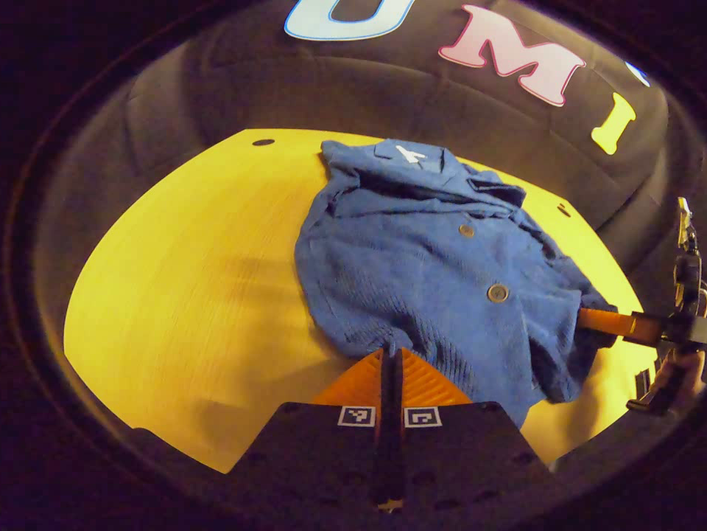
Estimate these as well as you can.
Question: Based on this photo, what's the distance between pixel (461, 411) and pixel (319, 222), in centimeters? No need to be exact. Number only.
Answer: 21

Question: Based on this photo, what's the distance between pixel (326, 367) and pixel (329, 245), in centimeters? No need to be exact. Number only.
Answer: 11

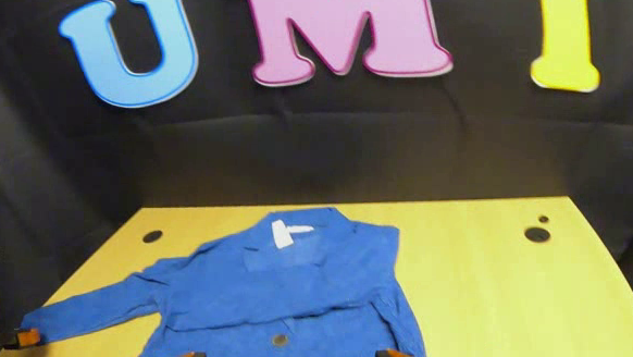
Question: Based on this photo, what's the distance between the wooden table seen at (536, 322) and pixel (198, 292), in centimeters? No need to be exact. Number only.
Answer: 57

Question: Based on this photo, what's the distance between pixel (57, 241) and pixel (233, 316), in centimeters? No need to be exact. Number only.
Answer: 84

